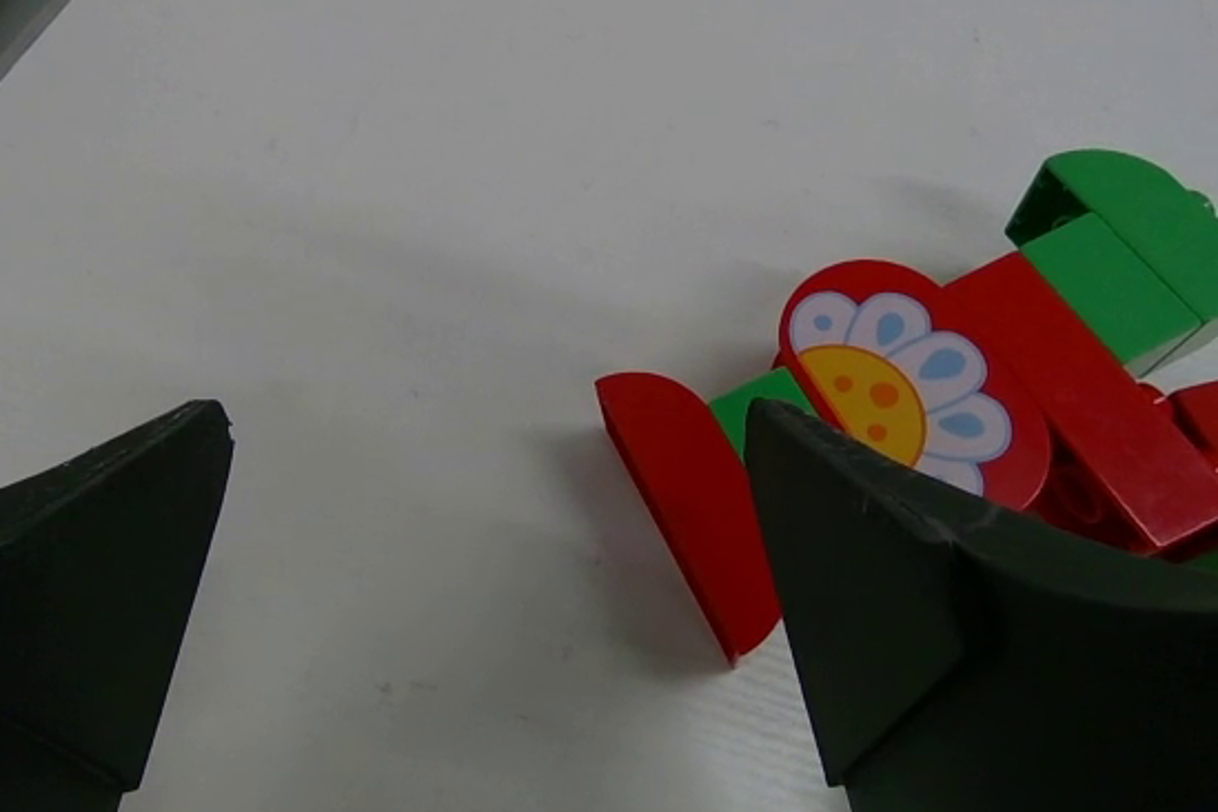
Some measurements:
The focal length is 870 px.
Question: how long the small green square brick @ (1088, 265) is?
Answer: 3.4 centimeters

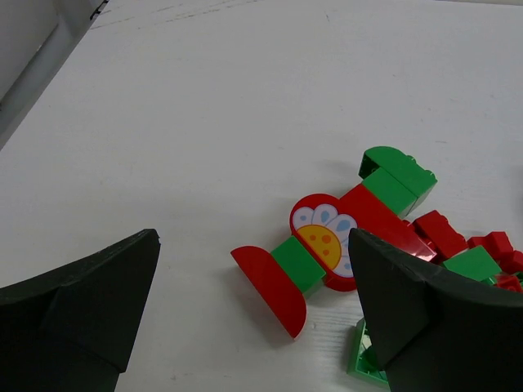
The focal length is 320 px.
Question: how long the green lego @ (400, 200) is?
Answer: 3.3 centimeters

